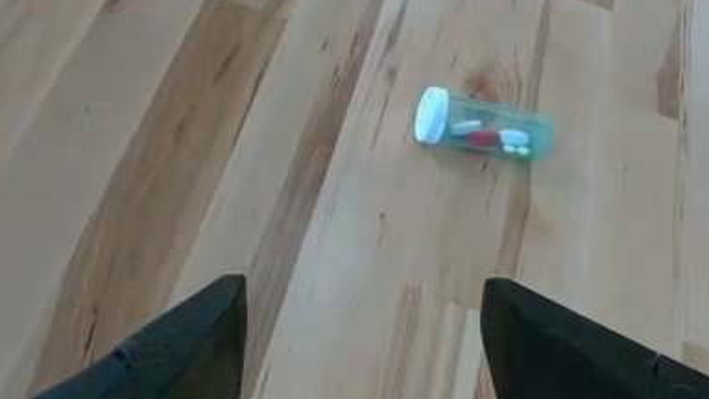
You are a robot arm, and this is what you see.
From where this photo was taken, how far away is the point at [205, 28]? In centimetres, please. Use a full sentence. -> The distance between the lens and the point at [205, 28] is 29.6 cm.
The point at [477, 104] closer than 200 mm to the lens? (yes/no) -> no
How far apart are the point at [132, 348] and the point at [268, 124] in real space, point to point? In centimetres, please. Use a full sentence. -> The distance separating the point at [132, 348] and the point at [268, 124] is roughly 21.6 cm.
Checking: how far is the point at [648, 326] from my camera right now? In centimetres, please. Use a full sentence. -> From the viewpoint of this photo, the point at [648, 326] is 28.3 cm away.
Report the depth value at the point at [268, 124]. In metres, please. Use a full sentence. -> The estimated depth of the point at [268, 124] from the camera is 0.282 m.
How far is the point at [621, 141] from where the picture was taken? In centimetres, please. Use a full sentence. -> From where the picture was taken, the point at [621, 141] is about 32.4 cm away.
